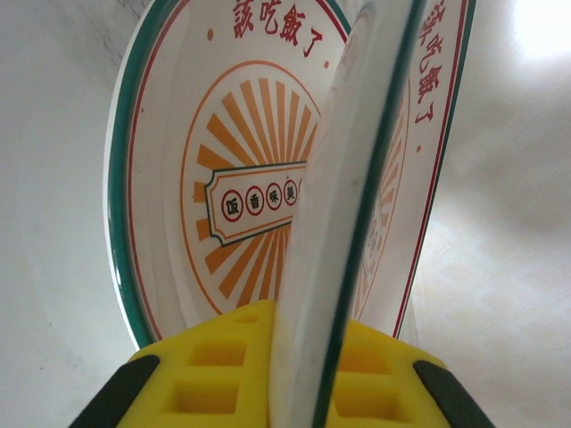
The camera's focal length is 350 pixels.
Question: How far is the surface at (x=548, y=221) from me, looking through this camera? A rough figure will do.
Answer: about 293 mm

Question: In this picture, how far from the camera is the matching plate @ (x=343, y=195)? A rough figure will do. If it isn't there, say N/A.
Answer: about 52 mm

